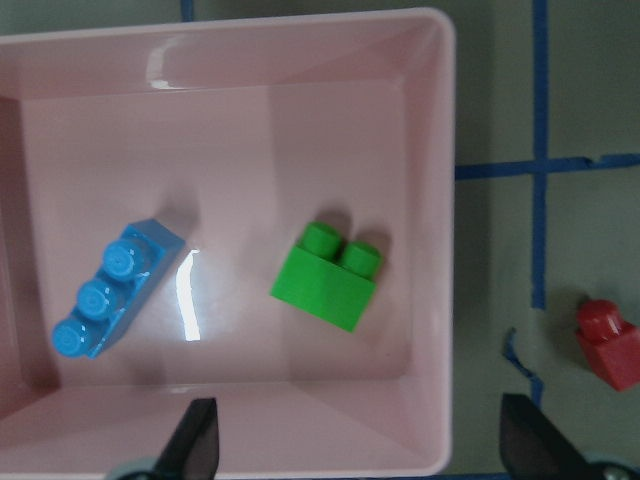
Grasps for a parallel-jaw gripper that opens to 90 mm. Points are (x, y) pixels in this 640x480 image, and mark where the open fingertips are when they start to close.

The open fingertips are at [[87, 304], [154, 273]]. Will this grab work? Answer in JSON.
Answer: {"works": false, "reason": "too_narrow"}

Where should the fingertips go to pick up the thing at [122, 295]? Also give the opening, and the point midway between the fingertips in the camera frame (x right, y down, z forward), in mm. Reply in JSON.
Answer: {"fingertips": [[87, 267], [153, 311]], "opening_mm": 53, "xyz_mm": [-136, 32, 315]}

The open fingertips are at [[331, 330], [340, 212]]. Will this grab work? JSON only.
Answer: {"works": true}

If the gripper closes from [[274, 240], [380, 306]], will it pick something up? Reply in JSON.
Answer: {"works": false, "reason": "blocked"}

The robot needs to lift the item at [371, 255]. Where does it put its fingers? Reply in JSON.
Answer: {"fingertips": [[304, 321], [357, 216]]}

